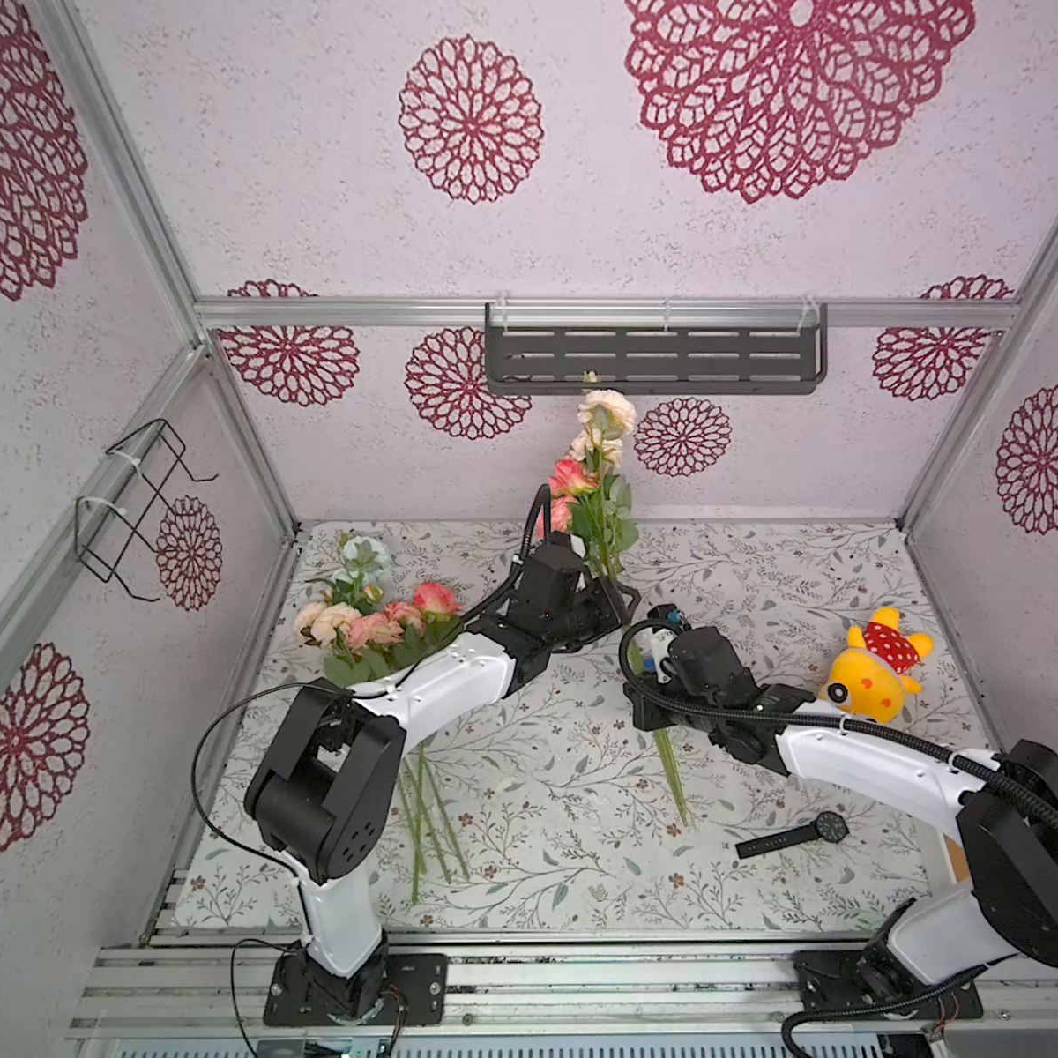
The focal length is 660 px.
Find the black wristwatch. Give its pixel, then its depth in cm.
(830, 826), 87.3 cm
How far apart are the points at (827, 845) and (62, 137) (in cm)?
123.3
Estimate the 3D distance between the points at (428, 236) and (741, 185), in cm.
41.3
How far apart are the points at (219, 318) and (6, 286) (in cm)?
30.5
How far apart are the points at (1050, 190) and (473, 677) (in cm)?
95.3
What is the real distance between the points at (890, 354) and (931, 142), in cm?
29.4
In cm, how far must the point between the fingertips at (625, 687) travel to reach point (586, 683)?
14.9
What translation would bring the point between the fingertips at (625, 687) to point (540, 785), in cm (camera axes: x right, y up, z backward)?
-11.6, -14.2, -3.4
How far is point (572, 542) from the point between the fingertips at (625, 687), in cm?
20.7
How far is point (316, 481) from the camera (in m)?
1.203
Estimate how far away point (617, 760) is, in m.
0.937
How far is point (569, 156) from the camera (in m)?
0.809
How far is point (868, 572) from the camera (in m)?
1.174
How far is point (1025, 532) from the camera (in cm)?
98.2
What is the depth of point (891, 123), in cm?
78.5
